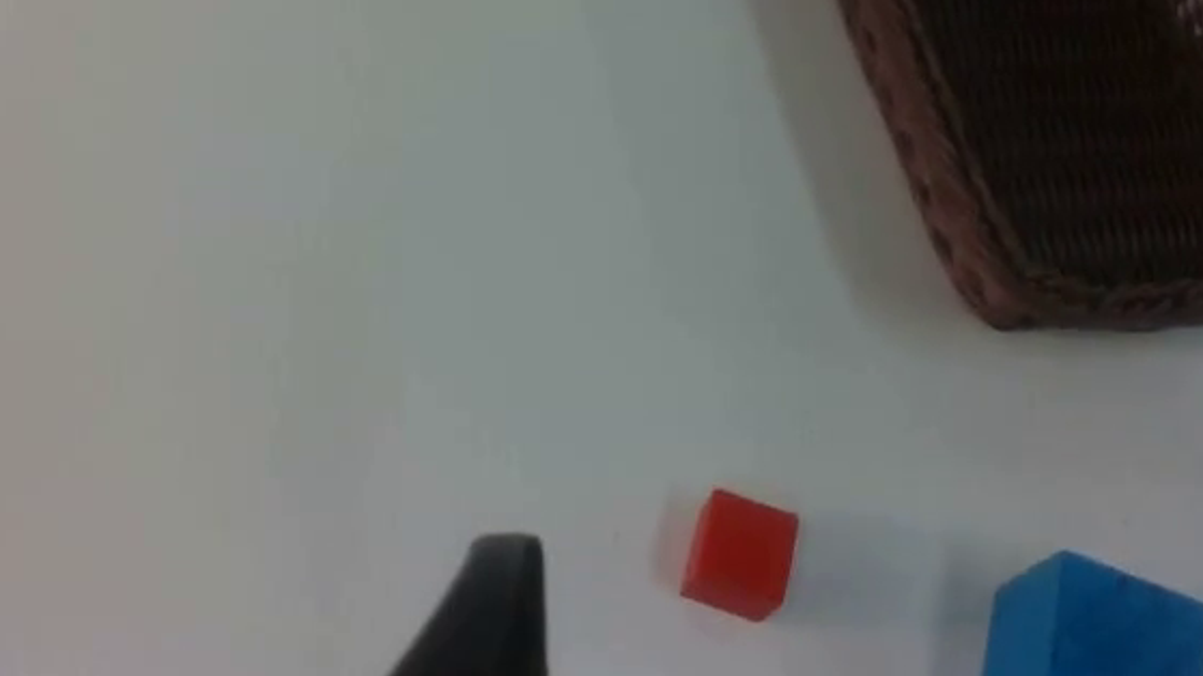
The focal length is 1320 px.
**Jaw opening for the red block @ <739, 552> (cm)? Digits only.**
3

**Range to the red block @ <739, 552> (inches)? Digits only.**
16

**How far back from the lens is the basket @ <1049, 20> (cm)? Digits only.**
58

